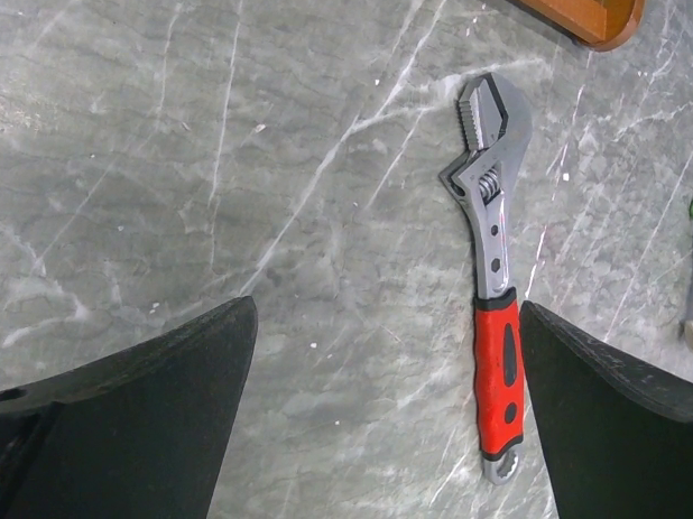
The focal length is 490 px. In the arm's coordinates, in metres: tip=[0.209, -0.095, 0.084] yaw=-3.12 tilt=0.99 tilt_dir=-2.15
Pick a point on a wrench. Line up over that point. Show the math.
Wrench: pixel (489, 222)
Going straight down, the gripper lands at: (275, 274)
Gap right in the picture: about 0.123 m
Gap up in the picture: about 0.018 m
Picture right, in the arm's axes = (cos(yaw), sin(yaw)) = (cos(-3.12), sin(-3.12)) = (-1.000, -0.022)
Picture up, in the arm's axes = (-sin(yaw), cos(yaw)) = (0.022, -1.000)
Move = gap right * picture right + gap up * picture up = 0.123 * (-1.000, -0.022) + 0.018 * (0.022, -1.000) = (-0.123, -0.021) m
Goal = tip + move = (0.209, -0.095) + (-0.123, -0.021) = (0.086, -0.116) m
Length of the move = sqrt((-0.123)^2 + (-0.021)^2) = 0.125 m
Lined up before moving (within 0.02 m)? 0.125 >= 0.02, so no
